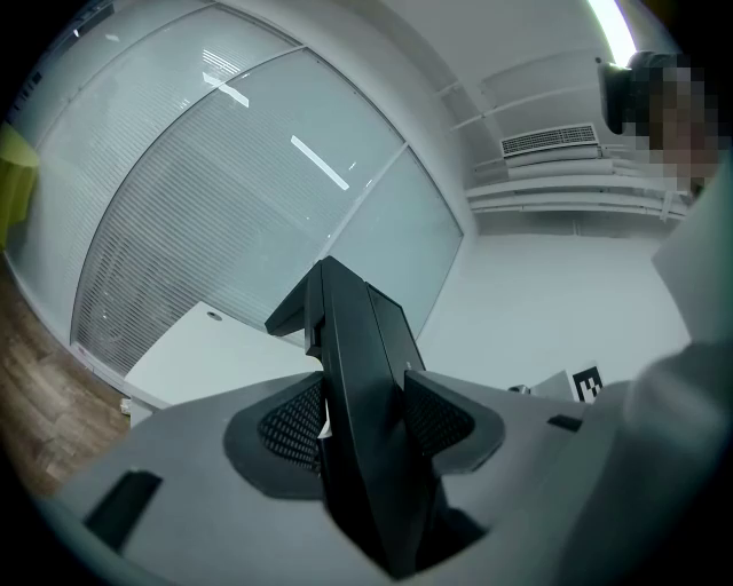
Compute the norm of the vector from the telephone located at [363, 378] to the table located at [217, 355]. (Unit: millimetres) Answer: 573mm
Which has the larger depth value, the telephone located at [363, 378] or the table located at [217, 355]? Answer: the table
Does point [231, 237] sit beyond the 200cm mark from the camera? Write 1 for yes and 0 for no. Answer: 0
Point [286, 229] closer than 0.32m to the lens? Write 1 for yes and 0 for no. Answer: 0
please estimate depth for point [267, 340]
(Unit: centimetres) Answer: 72.9cm
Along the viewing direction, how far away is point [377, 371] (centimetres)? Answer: 9.9cm
